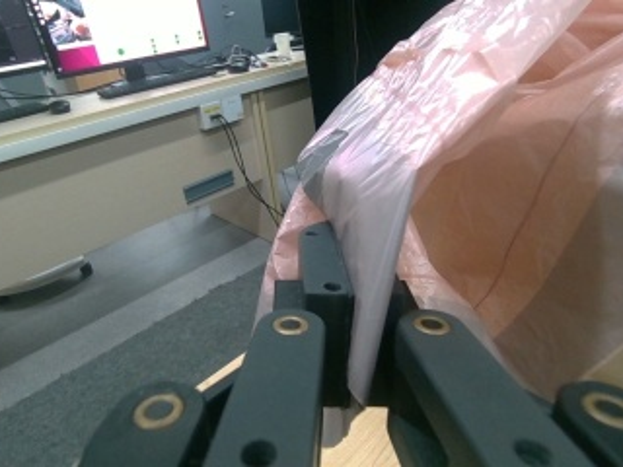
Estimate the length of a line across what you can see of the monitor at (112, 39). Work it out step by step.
Physical size ≈ 60.4 cm
Edges: (43, 39), (207, 39)
Size in the image = 207 - 43 = 164 px
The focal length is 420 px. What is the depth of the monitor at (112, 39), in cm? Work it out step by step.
Depth = focal length * physical size / size in the image = 420 * 60.4 / 164 = 154.7 cm
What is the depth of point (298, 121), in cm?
174.7
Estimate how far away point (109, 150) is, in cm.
129.3
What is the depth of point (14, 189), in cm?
116.0
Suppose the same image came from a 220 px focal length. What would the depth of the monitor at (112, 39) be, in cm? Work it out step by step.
Depth = focal length * physical size / size in the image = 220 * 60.4 / 164 = 81.0 cm
